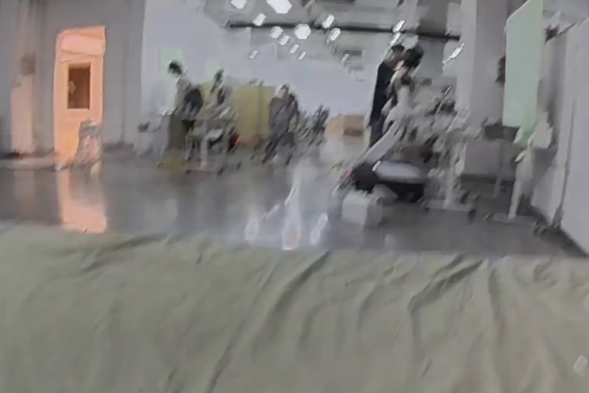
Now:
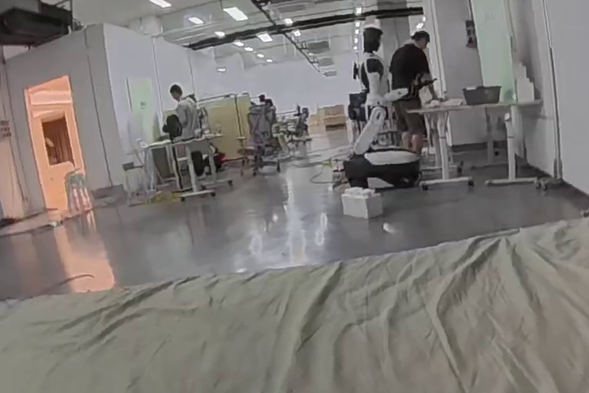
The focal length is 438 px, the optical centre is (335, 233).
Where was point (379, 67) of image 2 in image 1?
[407, 84]
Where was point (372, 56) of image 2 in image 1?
[403, 72]
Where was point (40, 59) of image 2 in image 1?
[80, 6]
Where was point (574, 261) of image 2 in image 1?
[548, 293]
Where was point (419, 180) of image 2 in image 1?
[422, 199]
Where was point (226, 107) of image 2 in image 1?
[250, 92]
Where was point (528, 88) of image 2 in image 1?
[546, 133]
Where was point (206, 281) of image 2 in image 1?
[199, 242]
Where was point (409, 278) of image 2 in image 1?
[389, 275]
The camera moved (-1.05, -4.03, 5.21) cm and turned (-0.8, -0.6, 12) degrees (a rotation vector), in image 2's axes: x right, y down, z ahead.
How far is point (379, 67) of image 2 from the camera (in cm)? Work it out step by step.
In image 1: (407, 84)
Lens distortion: too large to triangulate
Estimated depth ≈ 394.9 cm
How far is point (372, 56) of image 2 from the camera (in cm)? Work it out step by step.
In image 1: (403, 72)
Lens distortion: too large to triangulate
Estimated depth ≈ 396.1 cm
